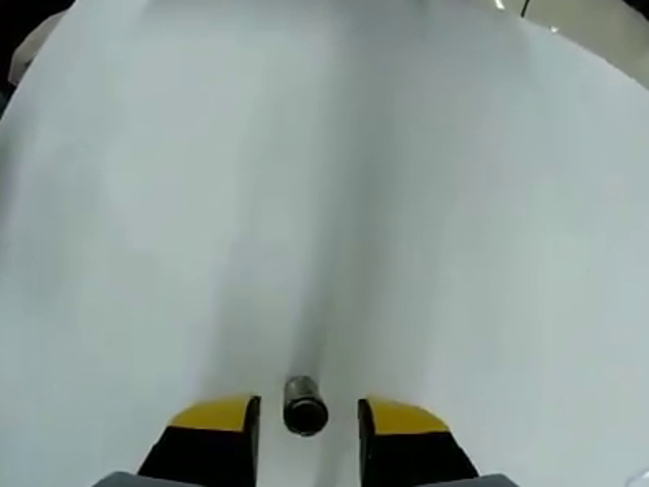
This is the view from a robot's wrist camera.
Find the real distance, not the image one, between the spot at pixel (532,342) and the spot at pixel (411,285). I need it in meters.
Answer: About 0.089 meters, straight-line.
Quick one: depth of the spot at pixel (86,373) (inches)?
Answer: It's about 5.9 inches away.
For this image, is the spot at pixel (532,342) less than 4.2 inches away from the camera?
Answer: No
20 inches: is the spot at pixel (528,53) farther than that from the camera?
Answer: No
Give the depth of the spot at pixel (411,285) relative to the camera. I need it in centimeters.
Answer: 18.2 centimeters.
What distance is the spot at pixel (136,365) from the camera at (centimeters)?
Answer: Close to 15.5 centimeters.
